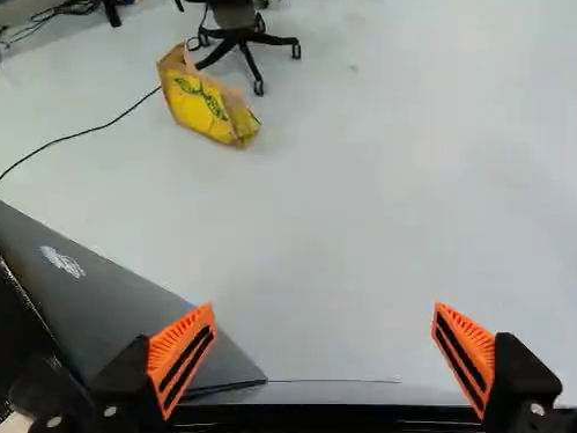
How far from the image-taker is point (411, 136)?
4.661 feet

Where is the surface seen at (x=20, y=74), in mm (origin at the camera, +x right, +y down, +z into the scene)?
(-1703, -894, 2025)

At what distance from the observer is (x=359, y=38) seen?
186.2 cm

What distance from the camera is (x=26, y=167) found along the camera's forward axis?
62.63 inches

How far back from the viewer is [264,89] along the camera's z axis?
1.70 metres

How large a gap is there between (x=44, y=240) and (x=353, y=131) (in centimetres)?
132.9

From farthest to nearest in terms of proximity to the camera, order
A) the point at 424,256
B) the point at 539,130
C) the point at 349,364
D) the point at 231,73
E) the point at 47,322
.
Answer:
the point at 231,73 > the point at 539,130 > the point at 424,256 > the point at 349,364 > the point at 47,322

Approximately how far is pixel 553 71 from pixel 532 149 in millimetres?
692

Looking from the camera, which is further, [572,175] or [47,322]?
[572,175]

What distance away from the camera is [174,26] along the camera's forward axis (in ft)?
6.96

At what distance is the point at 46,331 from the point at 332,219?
104.7 cm

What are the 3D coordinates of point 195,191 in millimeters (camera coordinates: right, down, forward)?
(-429, -109, 1389)

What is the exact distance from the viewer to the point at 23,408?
9.28 inches

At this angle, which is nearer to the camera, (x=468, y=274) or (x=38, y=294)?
(x=38, y=294)

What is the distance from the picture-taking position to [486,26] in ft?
5.98

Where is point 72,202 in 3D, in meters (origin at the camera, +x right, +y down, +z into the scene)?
(-1.019, -0.059, 1.445)

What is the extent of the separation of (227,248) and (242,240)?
72mm

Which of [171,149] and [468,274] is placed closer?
[468,274]

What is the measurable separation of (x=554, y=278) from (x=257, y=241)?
1.24 metres

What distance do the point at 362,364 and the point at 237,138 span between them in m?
1.16

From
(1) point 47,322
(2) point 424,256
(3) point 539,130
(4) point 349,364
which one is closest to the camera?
(1) point 47,322

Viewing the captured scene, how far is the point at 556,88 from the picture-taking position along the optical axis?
1481 millimetres

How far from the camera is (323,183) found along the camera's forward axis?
1.33 metres
